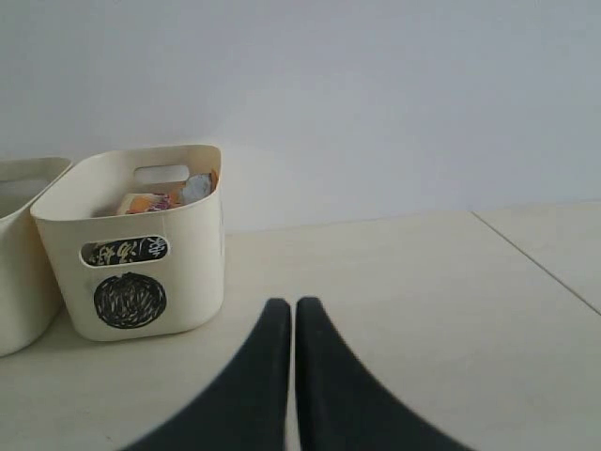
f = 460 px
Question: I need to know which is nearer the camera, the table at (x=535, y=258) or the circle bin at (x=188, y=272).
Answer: circle bin

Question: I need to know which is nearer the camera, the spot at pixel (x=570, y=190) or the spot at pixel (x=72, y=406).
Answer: spot at pixel (x=72, y=406)

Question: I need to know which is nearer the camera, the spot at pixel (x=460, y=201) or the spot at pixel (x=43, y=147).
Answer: spot at pixel (x=43, y=147)

